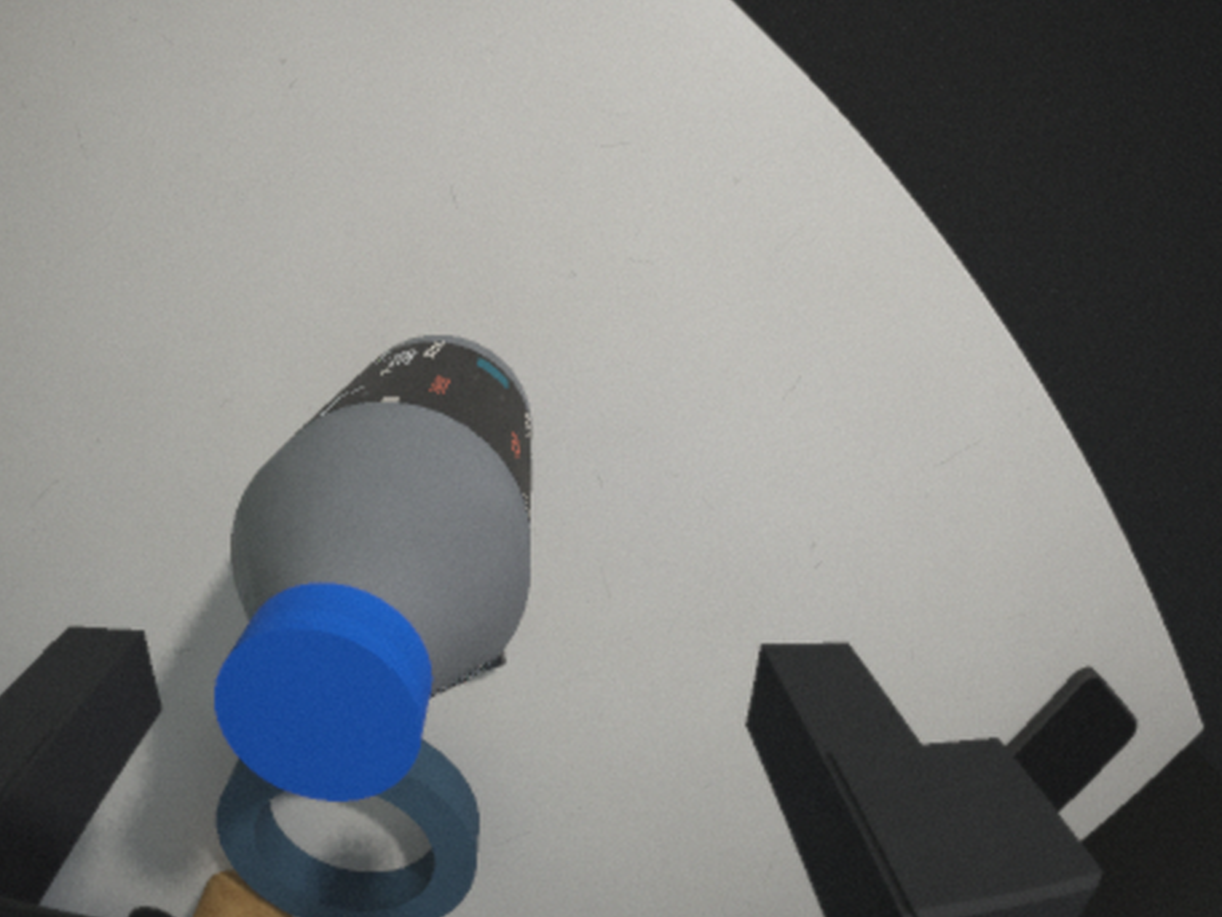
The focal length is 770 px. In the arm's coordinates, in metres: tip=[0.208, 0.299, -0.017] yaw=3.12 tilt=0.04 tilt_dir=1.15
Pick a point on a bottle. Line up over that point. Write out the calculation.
Bottle: at (395, 540)
Going straight down, the gripper lands at: (454, 622)
Gap right in the image ≈ -0.008 m
Gap up in the image ≈ 0.014 m
Image right, in the arm's axes = (cos(yaw), sin(yaw)) = (cos(3.12), sin(3.12)) = (-1.000, 0.022)
Image up, in the arm's axes = (-sin(yaw), cos(yaw)) = (-0.022, -1.000)
Move = gap right · image right + gap up · image up = -0.008 · (-1.000, 0.022) + 0.014 · (-0.022, -1.000) = (0.008, -0.014) m
Target = tip + move = (0.208, 0.299) + (0.008, -0.014) = (0.216, 0.285) m
Length of the move = √(0.008² + (-0.014)²) = 0.016 m
Lined up already (within 0.02 m)? 0.016 < 0.02, so yes
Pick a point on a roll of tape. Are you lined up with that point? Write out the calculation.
Roll of tape: at (347, 888)
Going straight down, the gripper lands at: (454, 622)
Gap right in the image ≈ -0.065 m
Gap up in the image ≈ -0.209 m
Image right, in the arm's axes = (cos(yaw), sin(yaw)) = (cos(3.12), sin(3.12)) = (-1.000, 0.022)
Image up, in the arm's axes = (-sin(yaw), cos(yaw)) = (-0.022, -1.000)
Move = gap right · image right + gap up · image up = -0.065 · (-1.000, 0.022) + (-0.209) · (-0.022, -1.000) = (0.070, 0.208) m
Target = tip + move = (0.208, 0.299) + (0.070, 0.208) = (0.278, 0.507) m
Length of the move = √(0.070² + 0.208²) = 0.219 m
Lined up (within 0.02 m)? 0.219 ≥ 0.02, so no
